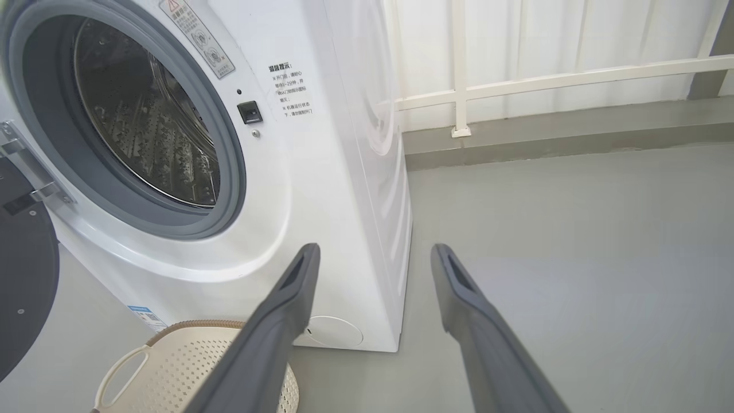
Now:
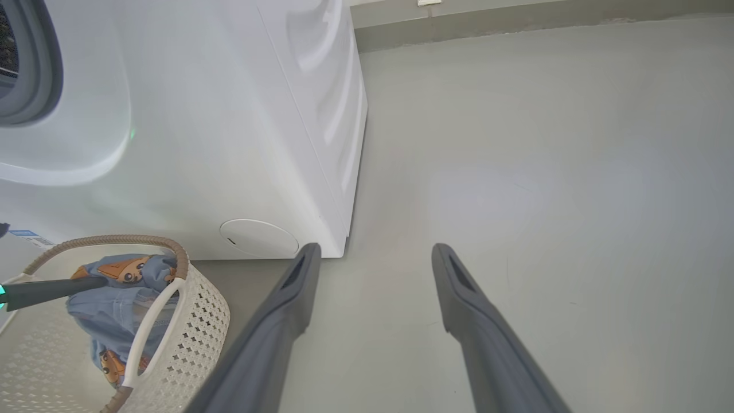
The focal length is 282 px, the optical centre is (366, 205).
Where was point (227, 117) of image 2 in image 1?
[342, 251]
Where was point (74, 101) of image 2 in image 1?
[238, 229]
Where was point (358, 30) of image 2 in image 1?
[404, 155]
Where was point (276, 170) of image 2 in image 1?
[364, 283]
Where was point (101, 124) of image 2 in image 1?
[250, 244]
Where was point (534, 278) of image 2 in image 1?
[566, 384]
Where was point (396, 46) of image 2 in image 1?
[435, 167]
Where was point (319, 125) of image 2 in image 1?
[388, 246]
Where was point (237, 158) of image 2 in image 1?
[339, 273]
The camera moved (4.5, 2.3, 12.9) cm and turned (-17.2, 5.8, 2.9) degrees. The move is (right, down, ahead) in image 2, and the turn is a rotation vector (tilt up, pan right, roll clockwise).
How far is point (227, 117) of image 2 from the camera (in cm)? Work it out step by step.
In image 1: (342, 251)
Lens distortion: small
Corrected for the turn = (342, 251) rotated by (17.2, -5.8, -2.9) degrees = (313, 168)
Shift in x = 313 - 227 = 86 px
Pixels from centre = 313 - 366 = -53 px
Depth = (focal length × move right - pixels from centre × move ahead) / shift = (282 × 4.5 - (-53) × 12.9) / 86 = (1269 - (-683.7)) / 86 = 1952.7 / 86 = 22.7 cm
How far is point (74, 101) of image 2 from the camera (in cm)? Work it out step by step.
In image 1: (238, 229)
Lens distortion: too large to triangulate
Depth ≈ 24.0 cm
